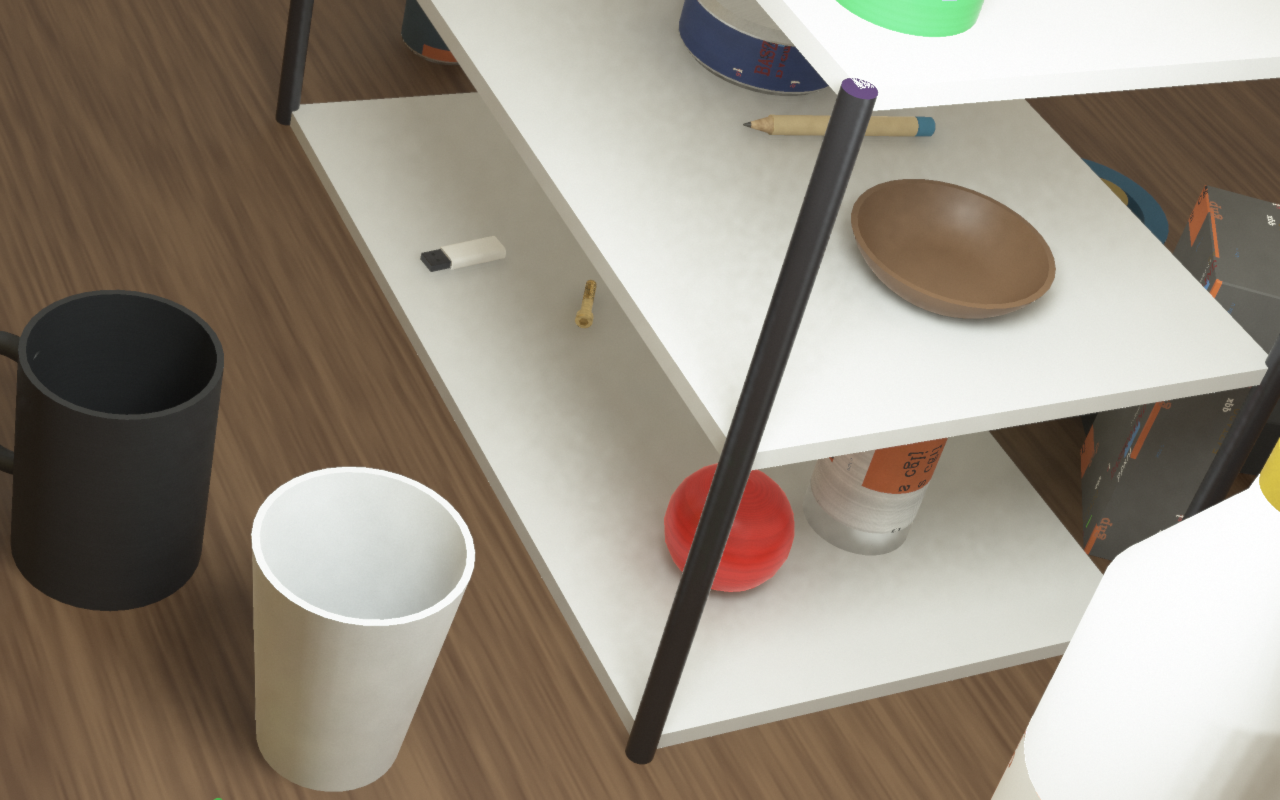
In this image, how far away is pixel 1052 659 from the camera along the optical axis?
3.358 feet

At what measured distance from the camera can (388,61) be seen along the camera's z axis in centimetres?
129.8

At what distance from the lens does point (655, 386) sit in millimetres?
1101

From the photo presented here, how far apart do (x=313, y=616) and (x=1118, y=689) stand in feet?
0.963

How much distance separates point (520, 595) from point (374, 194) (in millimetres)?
297

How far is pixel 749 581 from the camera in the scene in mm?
973

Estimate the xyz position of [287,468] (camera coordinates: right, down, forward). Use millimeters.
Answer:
(-167, 32, 1009)

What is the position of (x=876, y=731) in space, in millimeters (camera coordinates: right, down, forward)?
(107, 150, 963)

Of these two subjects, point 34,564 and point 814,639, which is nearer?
point 34,564

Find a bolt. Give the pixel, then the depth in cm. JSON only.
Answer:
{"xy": [586, 306], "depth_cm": 112.7}

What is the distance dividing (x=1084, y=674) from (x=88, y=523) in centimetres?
41.7

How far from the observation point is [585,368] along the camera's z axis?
1.099 metres

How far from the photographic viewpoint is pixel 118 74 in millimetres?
1226

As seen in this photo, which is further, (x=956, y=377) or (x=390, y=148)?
(x=390, y=148)

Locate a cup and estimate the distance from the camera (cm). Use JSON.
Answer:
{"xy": [339, 665], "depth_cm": 80.8}

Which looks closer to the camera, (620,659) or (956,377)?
(956,377)

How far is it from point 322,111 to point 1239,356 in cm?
55.1

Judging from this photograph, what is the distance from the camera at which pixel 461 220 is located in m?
1.174

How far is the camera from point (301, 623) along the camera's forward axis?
797mm
